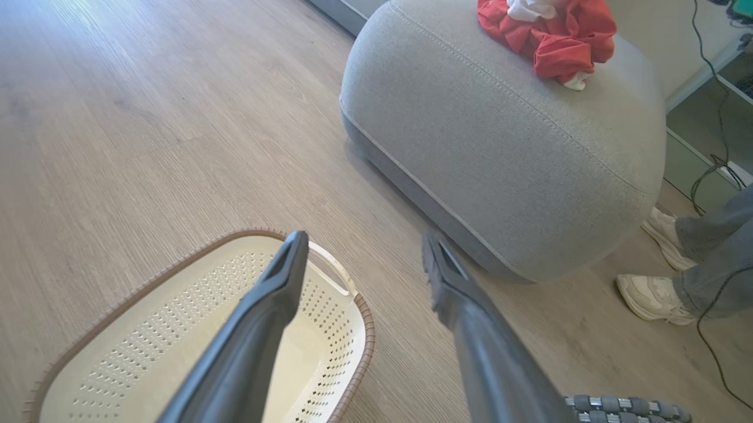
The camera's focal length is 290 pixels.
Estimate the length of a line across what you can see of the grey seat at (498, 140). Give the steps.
Actual size ≈ 57.5 cm
Edge pixels: (340, 102), (660, 180)
Size in the image = √((660 − 340)² + (180 − 102)²) = 329 px
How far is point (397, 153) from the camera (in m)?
0.57
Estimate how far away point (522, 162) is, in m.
0.43
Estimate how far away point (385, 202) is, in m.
0.67
